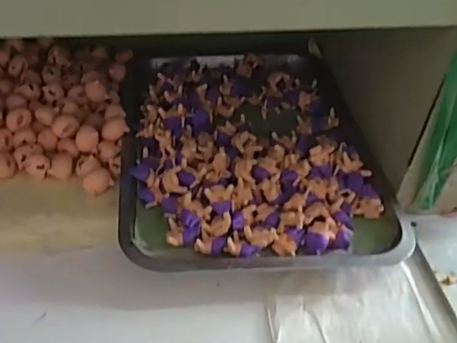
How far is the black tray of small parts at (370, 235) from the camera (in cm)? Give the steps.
Opposite edges: (117, 229), (414, 229)
Physical span ≈ 32.9 cm
Span in pixels = 414 - 117 = 297 px
Focal length ≈ 490 px
Distance from the camera = focal length · physical span / span in pixels = 490 · 32.9 / 297 = 54.3 cm
